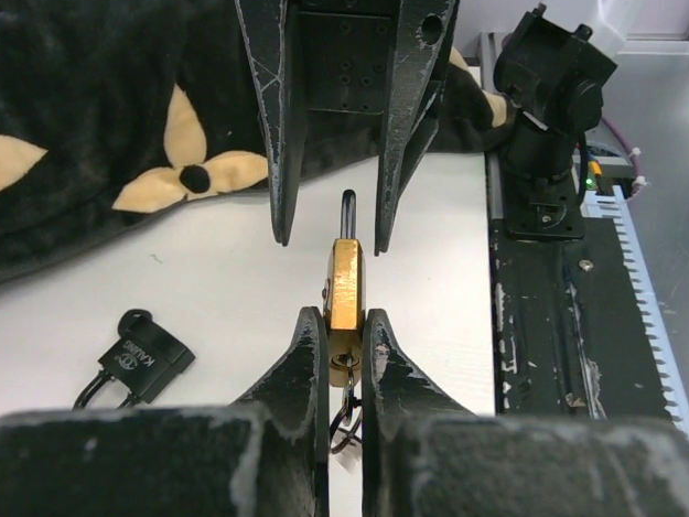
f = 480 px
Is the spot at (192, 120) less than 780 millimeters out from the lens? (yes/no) yes
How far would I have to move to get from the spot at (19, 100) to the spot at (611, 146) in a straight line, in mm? approximately 560 millimeters
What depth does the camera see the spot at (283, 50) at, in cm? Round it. approximately 17 centimeters
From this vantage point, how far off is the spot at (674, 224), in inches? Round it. approximately 17 inches
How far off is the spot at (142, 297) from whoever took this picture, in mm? approximately 424 millimeters
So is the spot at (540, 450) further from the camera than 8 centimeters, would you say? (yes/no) no
